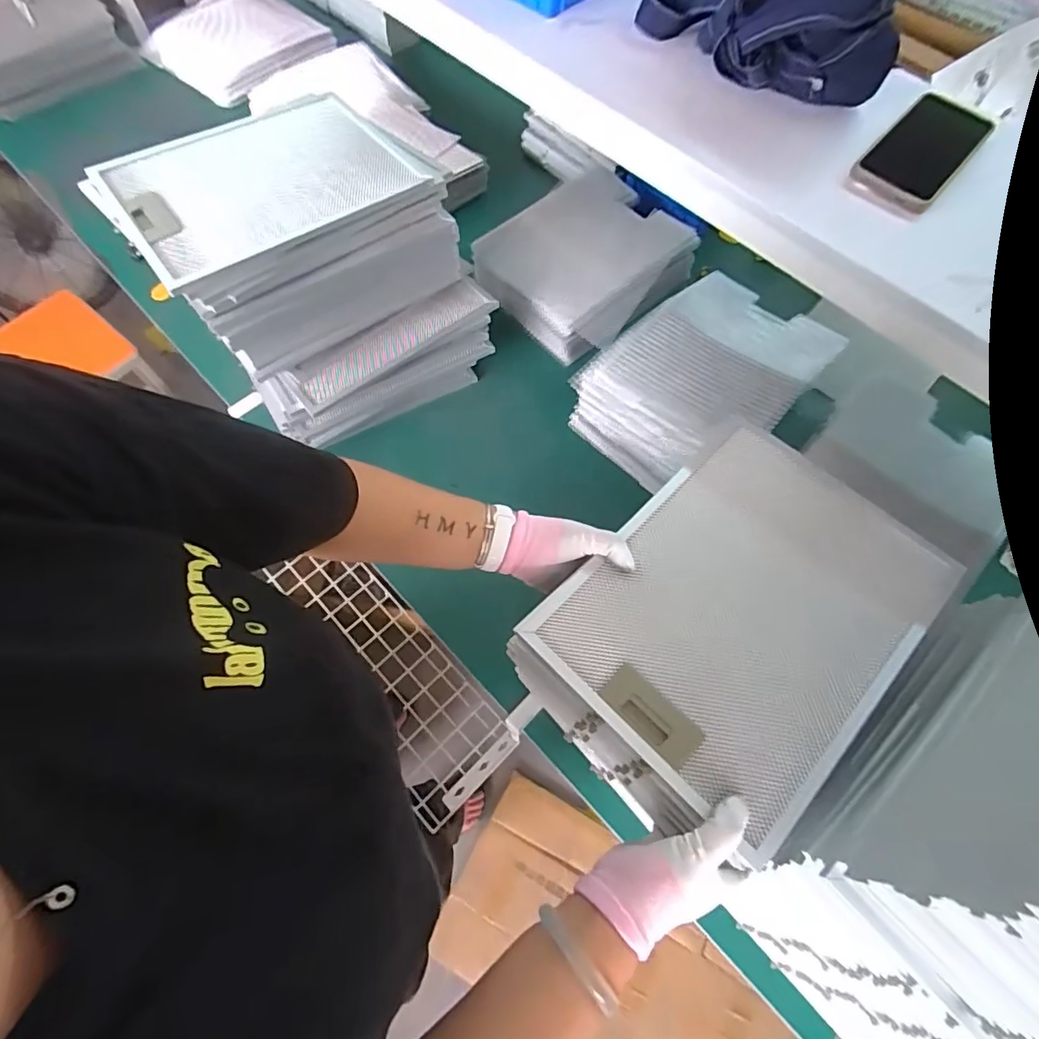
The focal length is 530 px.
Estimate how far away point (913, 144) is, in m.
0.497
